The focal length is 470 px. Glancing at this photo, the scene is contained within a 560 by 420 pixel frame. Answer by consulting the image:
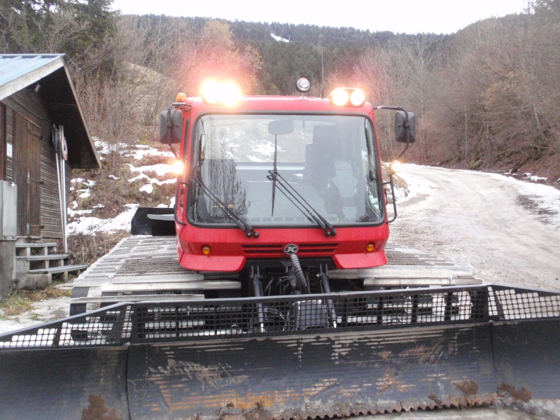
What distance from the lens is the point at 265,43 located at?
6519 cm

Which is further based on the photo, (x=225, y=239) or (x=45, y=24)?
(x=45, y=24)

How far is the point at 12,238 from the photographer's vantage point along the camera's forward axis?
337 inches

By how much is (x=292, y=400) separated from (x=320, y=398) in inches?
7.1

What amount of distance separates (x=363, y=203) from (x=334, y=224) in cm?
40

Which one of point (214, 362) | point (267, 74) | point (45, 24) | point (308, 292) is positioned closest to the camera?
point (214, 362)

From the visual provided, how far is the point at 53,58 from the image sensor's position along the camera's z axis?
9.98 meters

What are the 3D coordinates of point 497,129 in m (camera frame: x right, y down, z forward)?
(13.94, -5.14, 30.27)

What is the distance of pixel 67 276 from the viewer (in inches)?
403

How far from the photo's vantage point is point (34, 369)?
2.67m

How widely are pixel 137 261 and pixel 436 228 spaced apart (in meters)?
11.3

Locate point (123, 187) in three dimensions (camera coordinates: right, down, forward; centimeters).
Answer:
(-542, -79, 1636)

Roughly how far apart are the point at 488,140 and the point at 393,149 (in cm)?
1257

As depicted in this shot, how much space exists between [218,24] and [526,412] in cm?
4374

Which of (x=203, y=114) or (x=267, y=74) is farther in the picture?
(x=267, y=74)

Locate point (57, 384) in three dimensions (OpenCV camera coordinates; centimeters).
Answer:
(-128, 100, 271)

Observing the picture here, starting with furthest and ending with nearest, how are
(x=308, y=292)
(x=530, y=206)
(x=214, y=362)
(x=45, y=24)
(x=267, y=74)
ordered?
(x=267, y=74) → (x=45, y=24) → (x=530, y=206) → (x=308, y=292) → (x=214, y=362)

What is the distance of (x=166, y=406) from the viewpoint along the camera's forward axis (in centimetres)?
287

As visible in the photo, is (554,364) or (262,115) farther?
(262,115)

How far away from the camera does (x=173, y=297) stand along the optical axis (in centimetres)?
344

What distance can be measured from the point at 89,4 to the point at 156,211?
20423 millimetres

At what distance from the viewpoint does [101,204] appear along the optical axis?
15.5 m

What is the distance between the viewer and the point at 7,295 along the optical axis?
830cm
